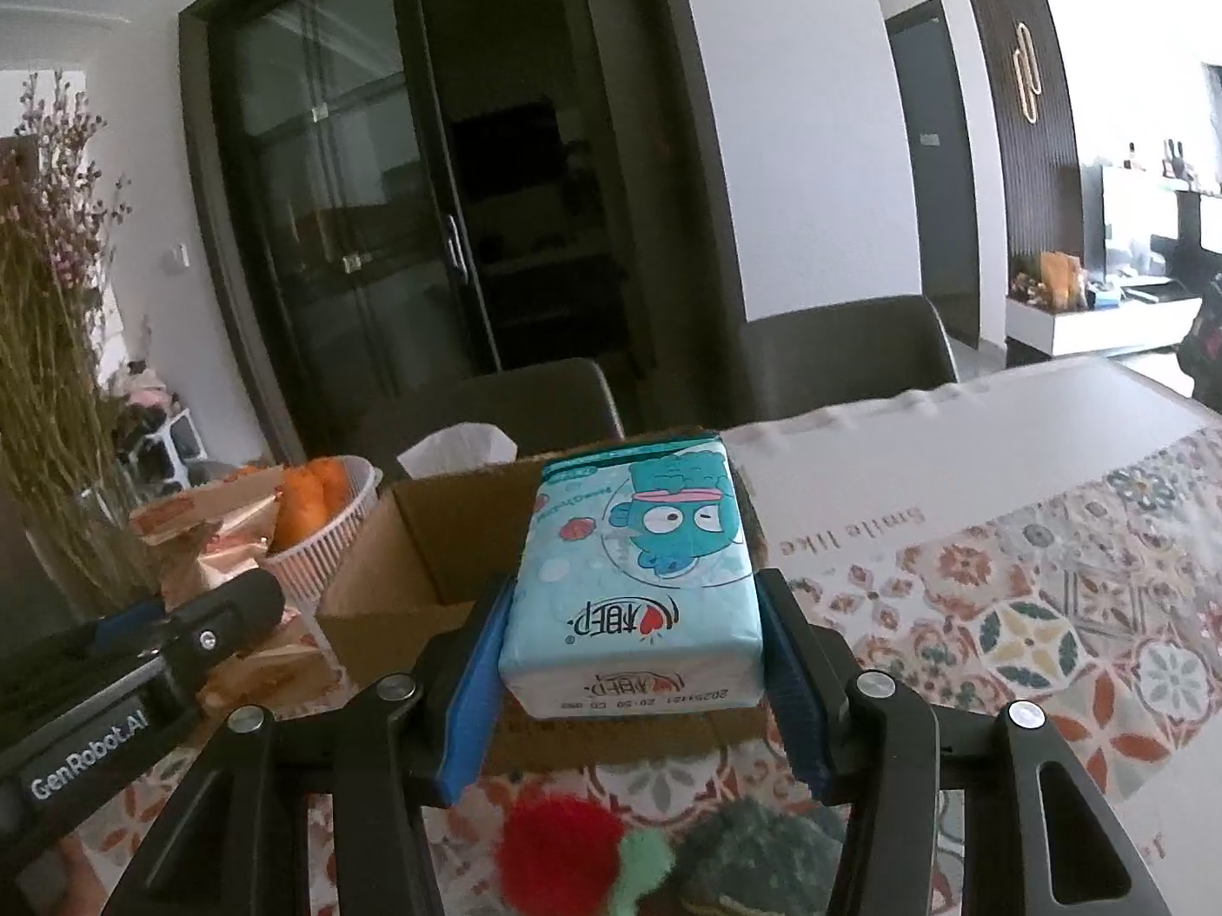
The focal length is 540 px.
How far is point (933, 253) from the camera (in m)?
2.693
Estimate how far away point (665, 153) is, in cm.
146.7
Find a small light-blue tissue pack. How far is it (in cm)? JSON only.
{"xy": [635, 604], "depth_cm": 10.0}
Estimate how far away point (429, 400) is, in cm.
70.5
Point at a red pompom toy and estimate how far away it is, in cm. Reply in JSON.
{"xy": [559, 851], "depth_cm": 19.3}
